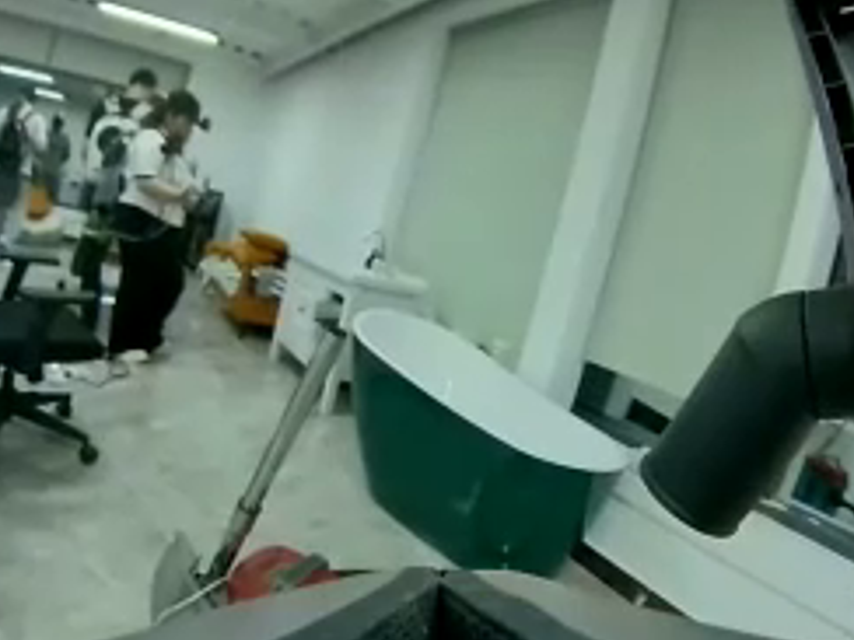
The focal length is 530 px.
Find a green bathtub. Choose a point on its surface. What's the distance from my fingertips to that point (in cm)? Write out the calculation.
Where the fingertips would meet: pixel (468, 548), depth ≈ 11.0 cm
Green bathtub: pixel (481, 463), depth ≈ 160.6 cm
Forward = object depth − fingertip depth = 160.6 − 11.0 = 149.6 cm
Right of the fingertips ≈ 14.5 cm
Down from the fingertips ≈ 44.1 cm
Total distance = √(forward² + right² + down²) = √(149.6² + 14.5² + 44.1²) = 156.6 cm
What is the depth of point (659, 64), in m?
2.109
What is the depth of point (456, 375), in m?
2.338
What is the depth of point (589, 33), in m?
2.459
